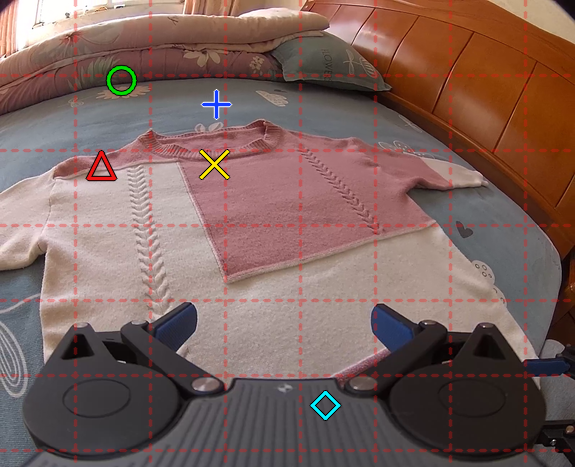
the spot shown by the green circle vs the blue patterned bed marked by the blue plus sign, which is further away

The spot shown by the green circle is the farther one.

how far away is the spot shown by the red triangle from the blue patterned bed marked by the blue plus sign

Best guess: 31.3 centimetres.

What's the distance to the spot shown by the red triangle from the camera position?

Maybe 27.2 centimetres.

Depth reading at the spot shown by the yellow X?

It's 32.0 centimetres away.

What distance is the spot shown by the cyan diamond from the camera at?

Roughly 5.0 centimetres.

